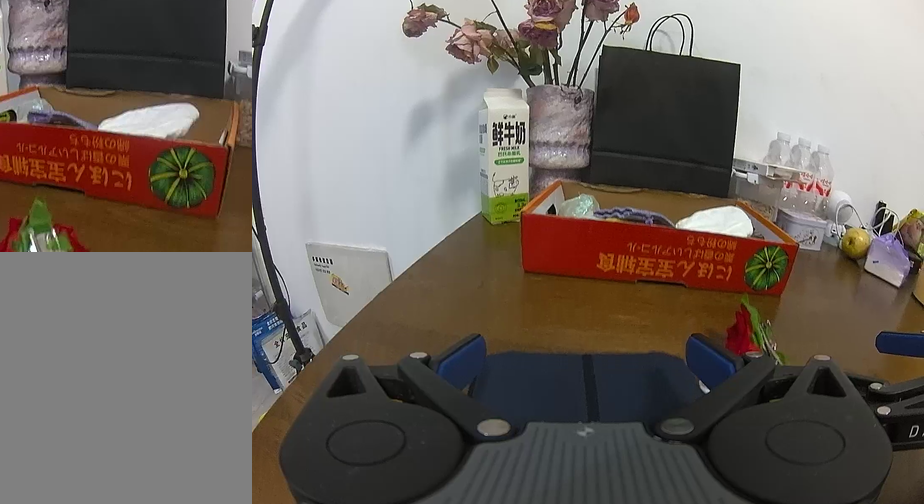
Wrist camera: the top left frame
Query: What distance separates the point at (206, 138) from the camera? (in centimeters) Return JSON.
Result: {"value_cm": 51.6}
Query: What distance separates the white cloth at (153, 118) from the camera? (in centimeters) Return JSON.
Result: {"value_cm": 36.9}
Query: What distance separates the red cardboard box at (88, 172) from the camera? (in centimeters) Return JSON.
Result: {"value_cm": 33.3}
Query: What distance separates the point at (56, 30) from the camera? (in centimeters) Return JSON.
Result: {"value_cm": 56.9}
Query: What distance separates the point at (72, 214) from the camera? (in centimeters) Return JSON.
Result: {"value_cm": 30.8}
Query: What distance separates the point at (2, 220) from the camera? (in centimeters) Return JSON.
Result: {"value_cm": 29.5}
